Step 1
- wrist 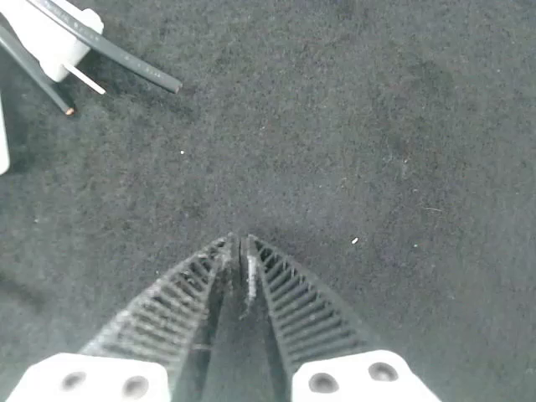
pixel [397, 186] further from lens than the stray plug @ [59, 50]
yes
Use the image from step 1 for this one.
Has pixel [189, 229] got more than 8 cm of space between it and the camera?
yes
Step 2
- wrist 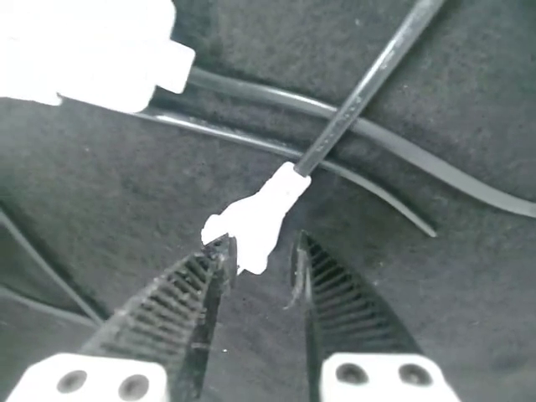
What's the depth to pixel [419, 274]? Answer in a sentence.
The distance between the lens and pixel [419, 274] is 14.2 cm.
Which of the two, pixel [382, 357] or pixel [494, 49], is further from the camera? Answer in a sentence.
Between pixel [382, 357] and pixel [494, 49], the greater distance from the camera belongs to pixel [494, 49].
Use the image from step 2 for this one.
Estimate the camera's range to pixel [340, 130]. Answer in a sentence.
Pixel [340, 130] is at a depth of 11.4 cm.
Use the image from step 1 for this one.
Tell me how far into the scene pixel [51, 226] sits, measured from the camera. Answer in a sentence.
The estimated depth of pixel [51, 226] from the camera is 12.1 cm.
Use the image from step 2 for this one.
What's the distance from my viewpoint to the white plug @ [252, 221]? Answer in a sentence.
Looking through the camera, the white plug @ [252, 221] is about 12.5 cm away.
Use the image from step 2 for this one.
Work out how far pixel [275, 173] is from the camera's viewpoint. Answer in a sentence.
Seen from the camera, pixel [275, 173] lies at a depth of 12.3 cm.
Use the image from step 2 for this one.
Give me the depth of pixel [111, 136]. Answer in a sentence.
Pixel [111, 136] lies at roughly 11.8 cm from the camera.
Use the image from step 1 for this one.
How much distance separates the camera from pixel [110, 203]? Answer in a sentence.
Looking through the camera, pixel [110, 203] is about 12.5 cm away.
